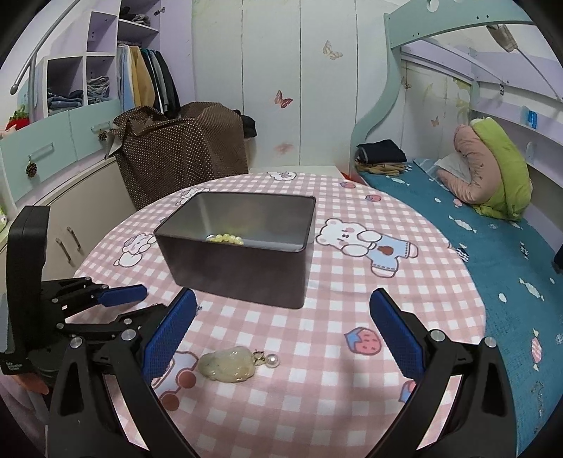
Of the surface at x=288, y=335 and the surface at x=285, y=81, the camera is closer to the surface at x=288, y=335.
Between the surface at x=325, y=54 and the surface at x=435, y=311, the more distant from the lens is the surface at x=325, y=54.
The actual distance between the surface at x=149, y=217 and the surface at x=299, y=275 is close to 32.5 cm.
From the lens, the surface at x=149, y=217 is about 35.0 cm away.
